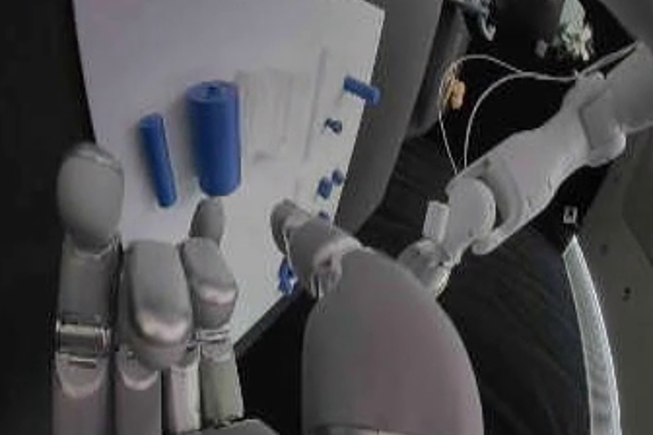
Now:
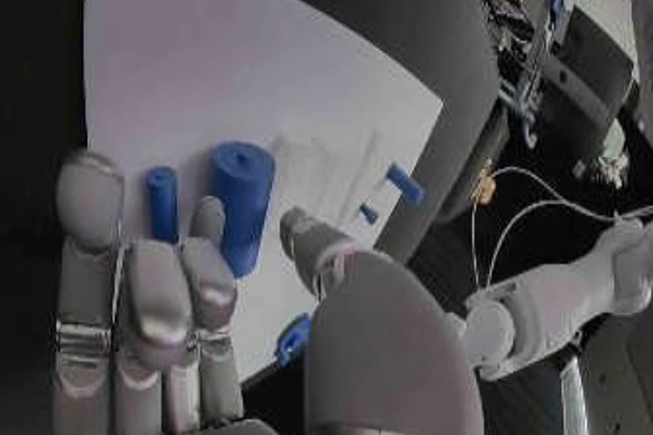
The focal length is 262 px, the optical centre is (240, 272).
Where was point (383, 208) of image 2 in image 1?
[348, 120]
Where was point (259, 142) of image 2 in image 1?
[226, 77]
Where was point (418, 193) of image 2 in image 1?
[375, 93]
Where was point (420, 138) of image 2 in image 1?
[370, 49]
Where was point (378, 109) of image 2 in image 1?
[322, 29]
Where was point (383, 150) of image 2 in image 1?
[336, 64]
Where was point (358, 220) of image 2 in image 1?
[326, 134]
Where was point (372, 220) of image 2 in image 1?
[338, 130]
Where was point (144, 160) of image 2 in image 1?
[135, 111]
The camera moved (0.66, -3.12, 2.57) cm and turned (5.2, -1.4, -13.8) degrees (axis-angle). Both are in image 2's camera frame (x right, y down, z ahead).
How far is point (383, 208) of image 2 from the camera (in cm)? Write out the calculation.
Match in image 1: (348, 120)
Lens distortion: too large to triangulate
Estimated depth ≈ 31.1 cm
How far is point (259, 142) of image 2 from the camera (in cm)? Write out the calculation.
Match in image 1: (226, 77)
Lens distortion: too large to triangulate
Estimated depth ≈ 14.6 cm
